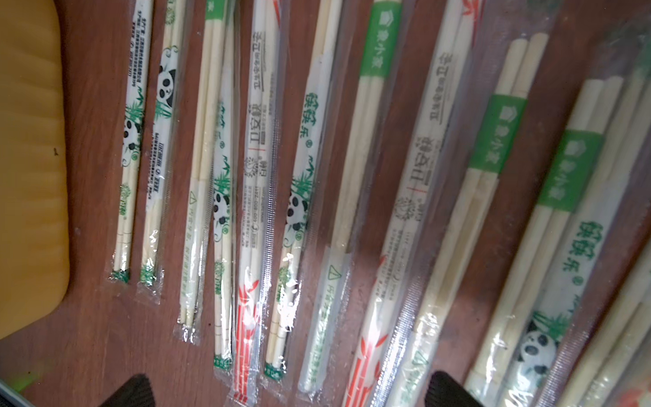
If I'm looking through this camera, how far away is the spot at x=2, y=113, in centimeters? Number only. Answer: 14.3
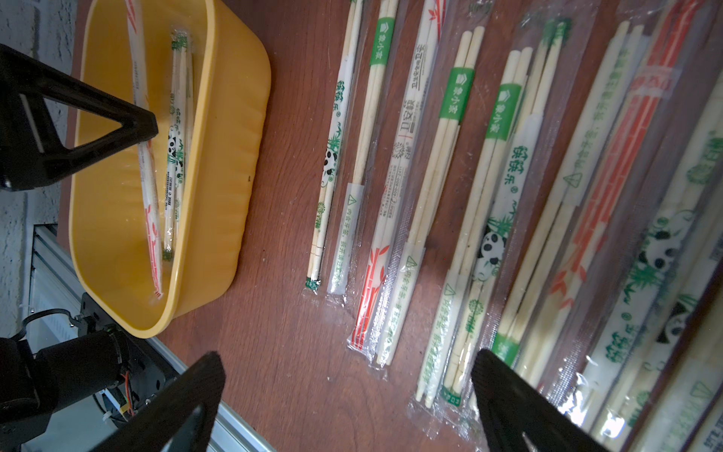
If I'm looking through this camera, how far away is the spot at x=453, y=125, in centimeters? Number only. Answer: 14.5
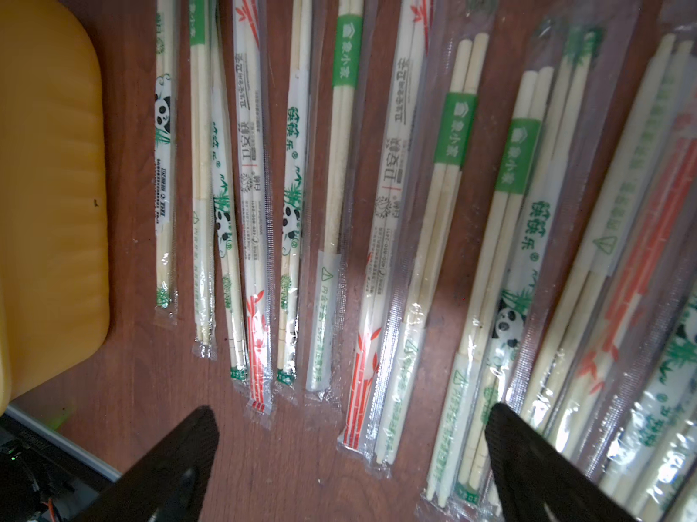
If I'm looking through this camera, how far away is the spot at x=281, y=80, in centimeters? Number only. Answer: 14.3
